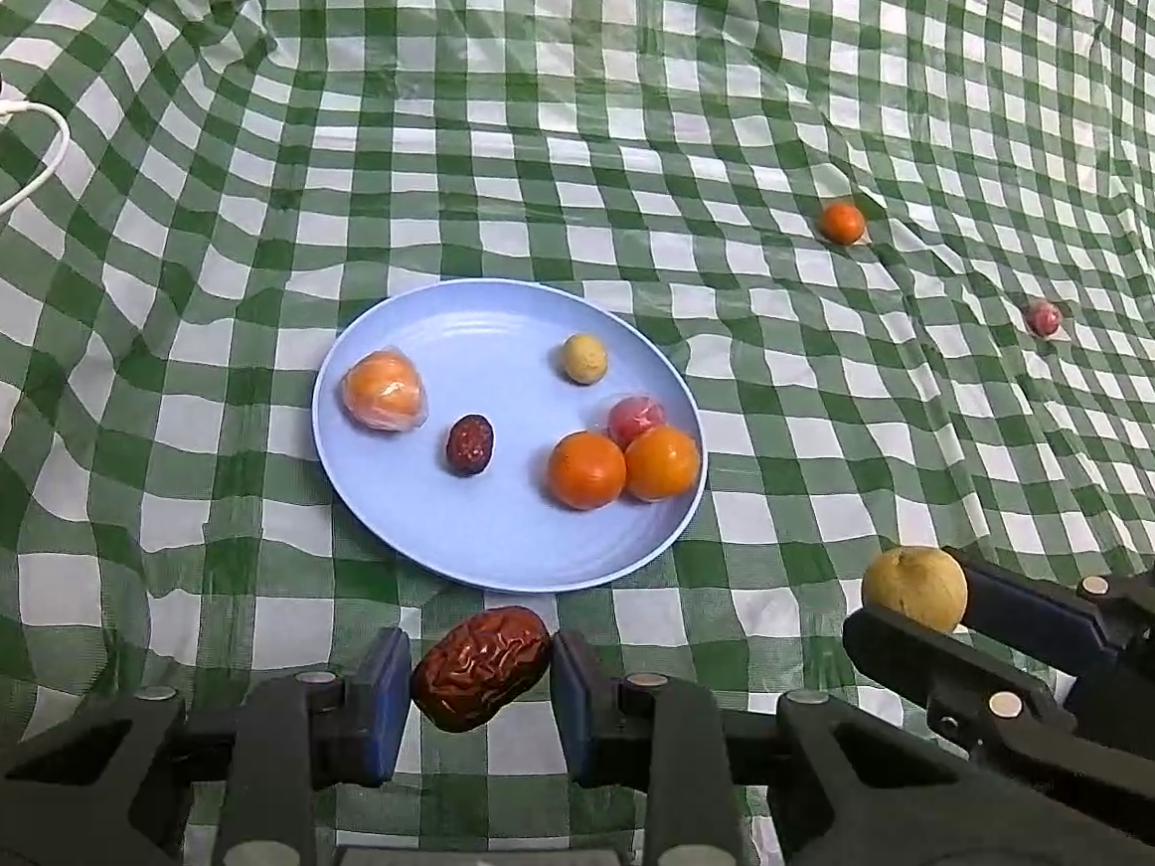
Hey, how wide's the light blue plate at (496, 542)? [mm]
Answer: ~196 mm
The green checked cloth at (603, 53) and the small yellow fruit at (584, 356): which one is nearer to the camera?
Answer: The small yellow fruit
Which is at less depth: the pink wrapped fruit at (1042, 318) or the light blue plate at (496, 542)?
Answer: The light blue plate
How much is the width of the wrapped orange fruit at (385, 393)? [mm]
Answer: ~40 mm
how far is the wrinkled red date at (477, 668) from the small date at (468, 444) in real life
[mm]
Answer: ~219 mm
